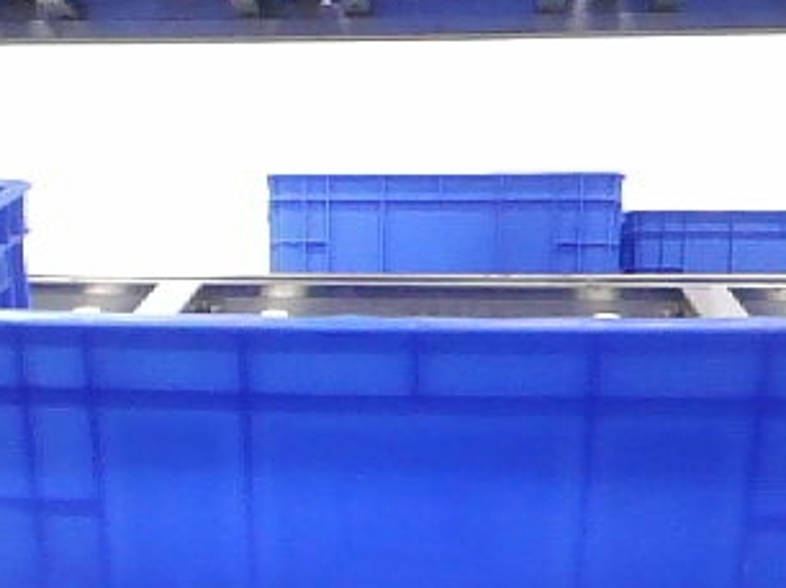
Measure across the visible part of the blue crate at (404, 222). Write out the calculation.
Physical span ≈ 41.7 cm
Edges: (270, 225), (617, 222)
Apparent span = √((617 − 270)² + (225 − 222)²) = 347 px
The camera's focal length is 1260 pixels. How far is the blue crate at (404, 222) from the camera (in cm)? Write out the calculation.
Distance from the camera = focal length × physical span / apparent span = 1260 × 41.7 / 347 = 151.4 cm
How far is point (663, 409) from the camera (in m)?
0.50
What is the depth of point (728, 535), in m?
0.51
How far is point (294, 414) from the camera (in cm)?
51.3
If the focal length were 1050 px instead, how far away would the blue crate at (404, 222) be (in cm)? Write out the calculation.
Distance from the camera = focal length × physical span / apparent span = 1050 × 41.7 / 347 = 126.2 cm
